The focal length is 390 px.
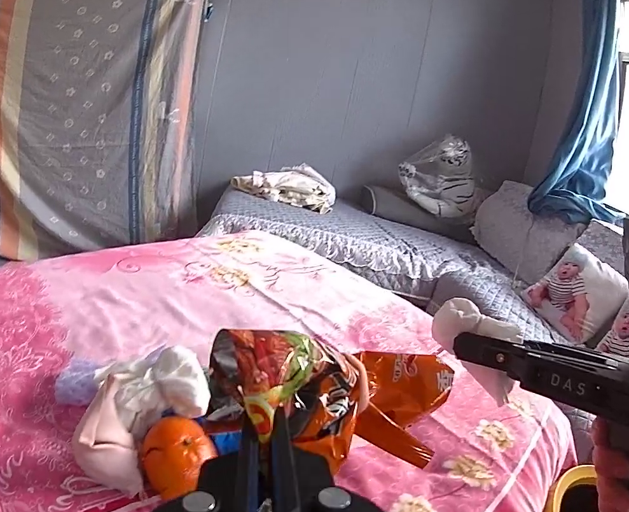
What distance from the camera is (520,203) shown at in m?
2.063

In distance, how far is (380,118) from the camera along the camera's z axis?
2340mm

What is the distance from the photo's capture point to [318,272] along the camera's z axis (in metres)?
0.714

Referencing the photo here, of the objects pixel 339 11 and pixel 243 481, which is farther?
pixel 339 11

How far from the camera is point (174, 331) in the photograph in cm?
44.0

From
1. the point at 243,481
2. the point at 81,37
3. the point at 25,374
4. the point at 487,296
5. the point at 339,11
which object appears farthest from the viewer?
the point at 339,11

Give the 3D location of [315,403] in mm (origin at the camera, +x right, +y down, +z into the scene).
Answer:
(1, 51, 129)

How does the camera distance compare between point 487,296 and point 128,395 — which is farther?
point 487,296

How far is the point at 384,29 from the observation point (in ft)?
7.074

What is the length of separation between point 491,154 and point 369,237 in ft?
4.906

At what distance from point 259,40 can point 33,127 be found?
52.82 inches

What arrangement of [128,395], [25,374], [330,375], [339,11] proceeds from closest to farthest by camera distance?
[330,375]
[128,395]
[25,374]
[339,11]

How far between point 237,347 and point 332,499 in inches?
2.71

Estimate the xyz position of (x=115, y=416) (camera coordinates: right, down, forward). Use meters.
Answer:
(-0.133, 0.104, 0.222)

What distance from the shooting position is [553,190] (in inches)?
71.16

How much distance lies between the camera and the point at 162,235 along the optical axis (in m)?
1.850

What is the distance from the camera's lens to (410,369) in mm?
172

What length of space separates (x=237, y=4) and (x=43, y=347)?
2.301 m

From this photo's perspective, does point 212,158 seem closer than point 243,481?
No

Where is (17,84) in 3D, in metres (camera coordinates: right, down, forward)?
(-1.434, -0.976, 1.436)

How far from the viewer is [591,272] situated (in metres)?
1.300

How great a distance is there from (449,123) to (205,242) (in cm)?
217.1

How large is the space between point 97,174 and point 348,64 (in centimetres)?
155.8
